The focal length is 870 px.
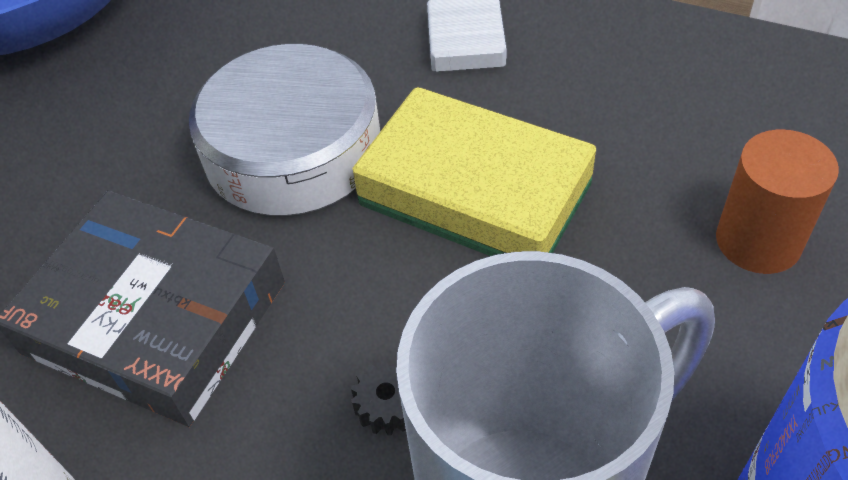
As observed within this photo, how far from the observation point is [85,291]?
345mm

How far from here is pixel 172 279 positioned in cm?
34.6

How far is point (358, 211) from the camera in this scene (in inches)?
15.60

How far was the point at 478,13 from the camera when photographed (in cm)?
45.6

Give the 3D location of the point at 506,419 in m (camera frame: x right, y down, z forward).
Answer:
(0.030, 0.065, 0.314)

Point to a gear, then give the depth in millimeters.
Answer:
[373,402], 325 millimeters

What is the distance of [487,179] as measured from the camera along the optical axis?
0.369 metres

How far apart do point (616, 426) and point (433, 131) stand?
16.6 cm

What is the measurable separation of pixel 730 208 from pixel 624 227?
0.047 m

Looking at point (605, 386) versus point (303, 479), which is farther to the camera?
point (303, 479)

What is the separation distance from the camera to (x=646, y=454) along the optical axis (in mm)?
208

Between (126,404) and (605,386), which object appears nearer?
(605,386)

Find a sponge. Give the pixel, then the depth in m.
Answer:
(474,175), 0.371 m

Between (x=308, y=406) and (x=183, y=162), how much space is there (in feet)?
0.493

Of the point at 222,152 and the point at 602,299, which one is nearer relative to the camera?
the point at 602,299

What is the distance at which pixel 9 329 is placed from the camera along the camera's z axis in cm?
33.8

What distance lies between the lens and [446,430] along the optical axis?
0.967ft

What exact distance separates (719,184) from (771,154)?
0.184ft

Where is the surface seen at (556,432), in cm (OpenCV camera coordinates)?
(4.8, 7.0, 31.6)
